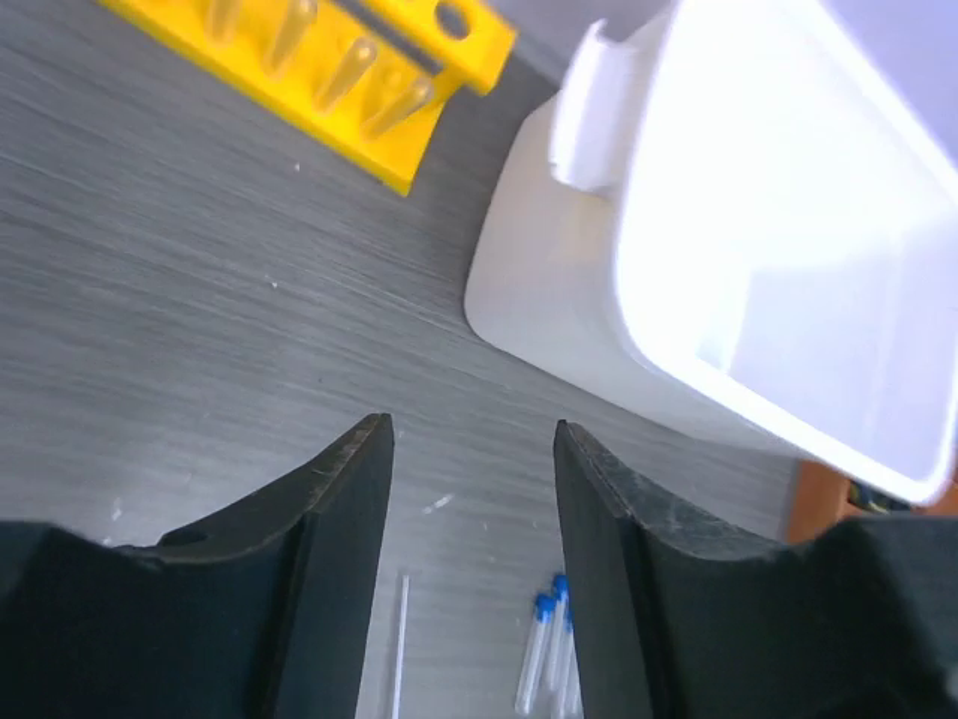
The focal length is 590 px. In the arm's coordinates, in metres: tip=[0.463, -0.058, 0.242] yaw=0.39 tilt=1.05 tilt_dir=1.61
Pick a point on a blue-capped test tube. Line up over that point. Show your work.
Blue-capped test tube: at (544, 613)
Spot straight below the gripper: (273, 413)
Gap right in the image ~ 0.197 m
Gap up in the image ~ -0.146 m
Image right, in the arm's axes = (cos(yaw), sin(yaw)) = (cos(0.39), sin(0.39)) = (0.925, 0.380)
Image up, in the arm's axes = (-sin(yaw), cos(yaw)) = (-0.380, 0.925)
Move = gap right * image right + gap up * image up = 0.197 * (0.925, 0.380) + (-0.146) * (-0.380, 0.925) = (0.238, -0.060) m
Target = tip + move = (0.463, -0.058) + (0.238, -0.060) = (0.701, -0.118) m
Distance to move = sqrt(0.238**2 + (-0.060)**2) = 0.245 m
Lined up before moving (within 0.02 m)? 0.245 >= 0.02, so no
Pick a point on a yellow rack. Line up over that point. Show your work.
Yellow rack: at (315, 51)
Spot straight below the gripper: (273, 413)
Gap right in the image ~ 0.011 m
Gap up in the image ~ 0.214 m
Image right, in the arm's axes = (cos(yaw), sin(yaw)) = (cos(0.39), sin(0.39)) = (0.925, 0.380)
Image up, in the arm's axes = (-sin(yaw), cos(yaw)) = (-0.380, 0.925)
Move = gap right * image right + gap up * image up = 0.011 * (0.925, 0.380) + 0.214 * (-0.380, 0.925) = (-0.071, 0.202) m
Target = tip + move = (0.463, -0.058) + (-0.071, 0.202) = (0.392, 0.144) m
Distance to move = sqrt((-0.071)**2 + 0.202**2) = 0.214 m
Lined up before moving (within 0.02 m)? 0.214 >= 0.02, so no
